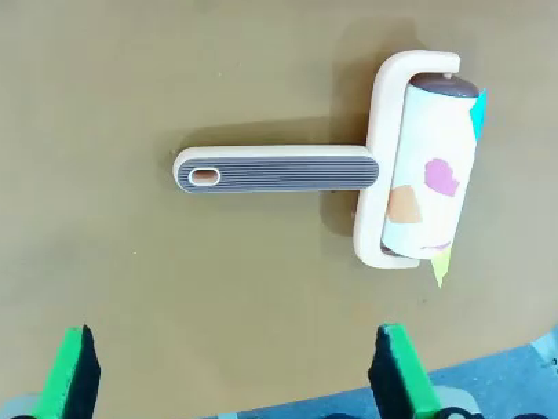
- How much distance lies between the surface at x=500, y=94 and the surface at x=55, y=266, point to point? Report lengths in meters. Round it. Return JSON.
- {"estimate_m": 0.31}
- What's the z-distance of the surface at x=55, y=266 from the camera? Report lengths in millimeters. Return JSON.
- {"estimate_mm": 285}
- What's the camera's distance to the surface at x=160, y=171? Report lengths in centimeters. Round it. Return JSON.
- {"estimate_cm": 28}
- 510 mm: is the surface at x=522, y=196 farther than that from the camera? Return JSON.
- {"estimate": false}
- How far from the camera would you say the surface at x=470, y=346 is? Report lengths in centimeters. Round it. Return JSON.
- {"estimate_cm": 43}
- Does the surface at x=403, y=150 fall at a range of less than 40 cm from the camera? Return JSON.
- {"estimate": true}
